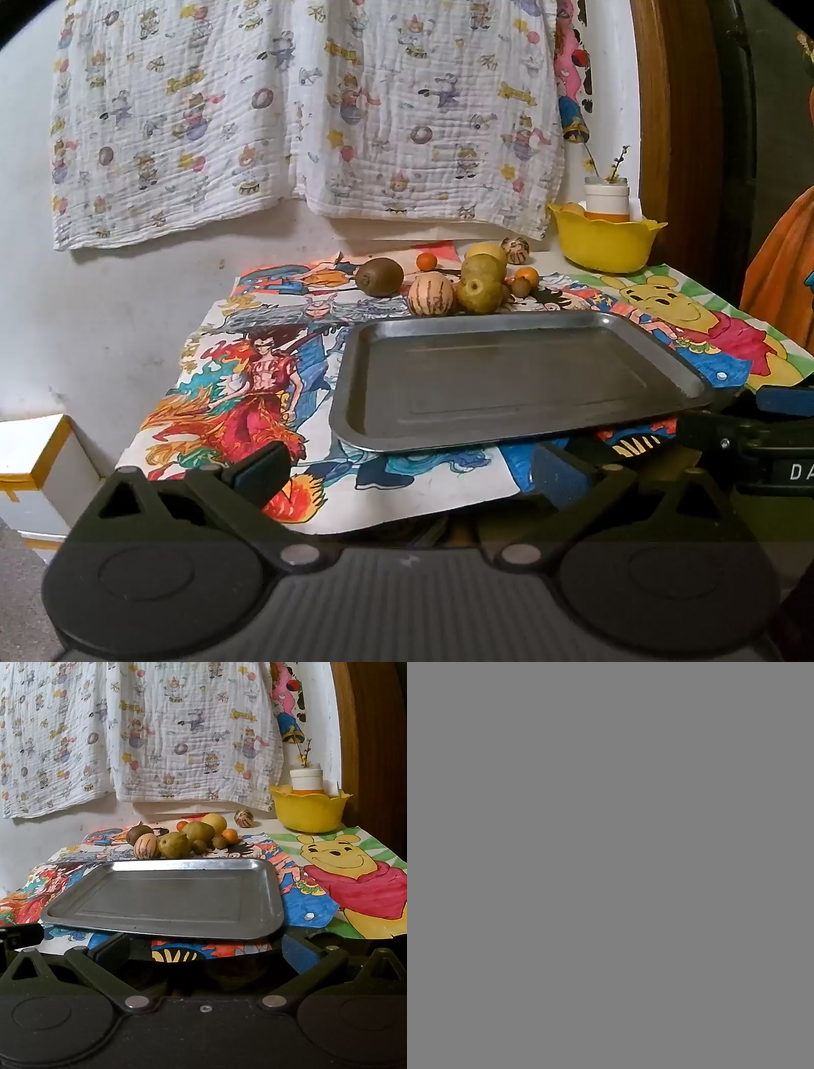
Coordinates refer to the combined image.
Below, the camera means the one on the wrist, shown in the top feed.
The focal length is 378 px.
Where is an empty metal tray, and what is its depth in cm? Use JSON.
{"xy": [509, 432], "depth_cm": 22.5}
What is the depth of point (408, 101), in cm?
51.2
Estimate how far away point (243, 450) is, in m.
0.238
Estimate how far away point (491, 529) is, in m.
0.192
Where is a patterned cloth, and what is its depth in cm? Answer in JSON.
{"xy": [306, 112], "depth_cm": 45.9}
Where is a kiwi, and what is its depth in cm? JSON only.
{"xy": [379, 276], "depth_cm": 46.9}
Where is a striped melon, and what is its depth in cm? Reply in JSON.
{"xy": [430, 295], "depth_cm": 39.2}
